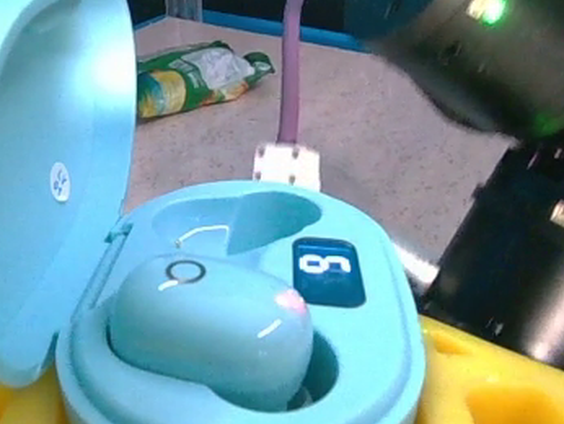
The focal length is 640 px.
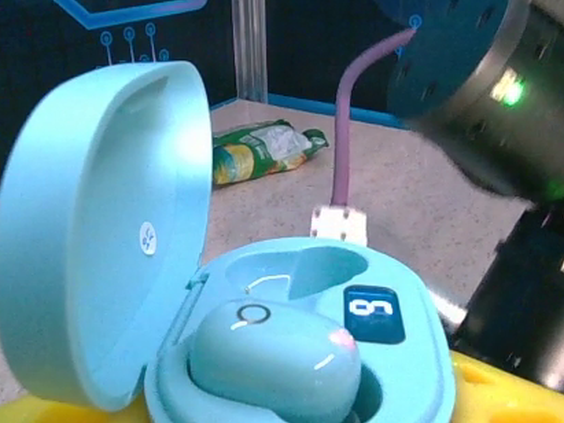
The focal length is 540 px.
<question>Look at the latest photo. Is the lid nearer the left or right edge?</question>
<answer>Left</answer>
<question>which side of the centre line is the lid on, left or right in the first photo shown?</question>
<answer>Left</answer>
